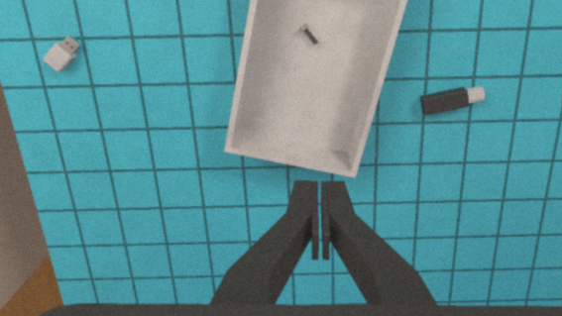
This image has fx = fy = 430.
**How far the fingers are from the plug?**
274 millimeters.

**How far the fingers are from the USB stick?**
327 millimeters.

**How far the fingers are from the bolt?**
243 millimeters.

